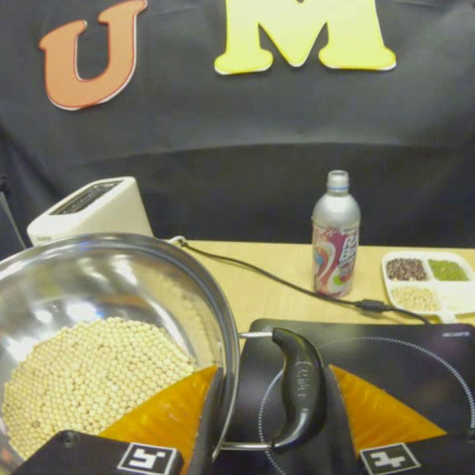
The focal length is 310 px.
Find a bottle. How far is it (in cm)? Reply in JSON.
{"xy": [336, 249], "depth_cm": 40.8}
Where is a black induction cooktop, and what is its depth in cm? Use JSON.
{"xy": [417, 368], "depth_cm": 26.6}
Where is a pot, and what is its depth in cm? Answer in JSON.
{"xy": [52, 291], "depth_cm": 24.6}
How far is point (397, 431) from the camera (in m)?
0.08
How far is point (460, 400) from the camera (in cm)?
22.0
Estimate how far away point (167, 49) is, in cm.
51.0
